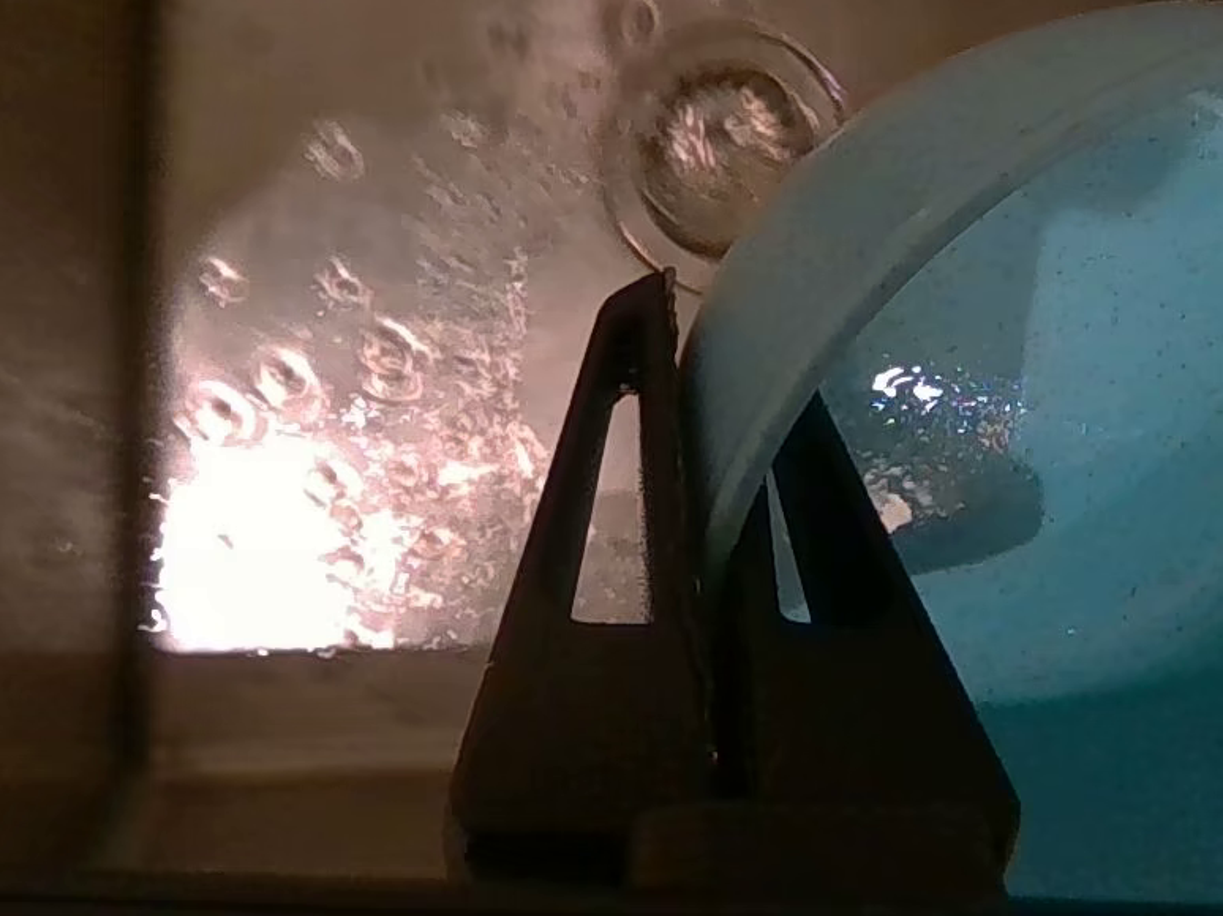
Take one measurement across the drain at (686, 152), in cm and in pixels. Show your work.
Physical size ≈ 10.3 cm
Edge pixels: (621, 232), (780, 37)
Size in the image = sqrt((780 - 621)^2 + (232 - 37)^2) = 252 px
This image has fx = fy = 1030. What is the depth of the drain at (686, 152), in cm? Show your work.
Depth = focal length * physical size / size in the image = 1030 * 10.3 / 252 = 42.1 cm
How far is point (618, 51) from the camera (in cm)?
39.9
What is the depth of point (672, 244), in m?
0.420
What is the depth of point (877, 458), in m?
0.152
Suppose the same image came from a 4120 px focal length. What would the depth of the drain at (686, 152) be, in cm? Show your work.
Depth = focal length * physical size / size in the image = 4120 * 10.3 / 252 = 168.4 cm
